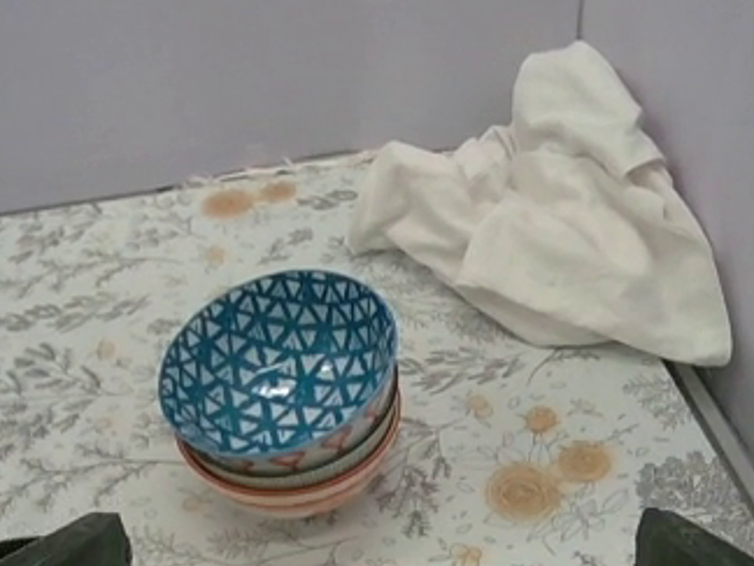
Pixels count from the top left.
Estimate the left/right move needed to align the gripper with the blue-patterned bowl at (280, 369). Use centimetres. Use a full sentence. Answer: The lateral shift required before the jaws line up with the blue-patterned bowl at (280, 369) is 5.6 centimetres left.
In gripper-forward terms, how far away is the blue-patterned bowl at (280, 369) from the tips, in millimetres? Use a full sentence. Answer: Measured along the approach axis, the fingertips are short of the blue-patterned bowl at (280, 369) by 250 millimetres.
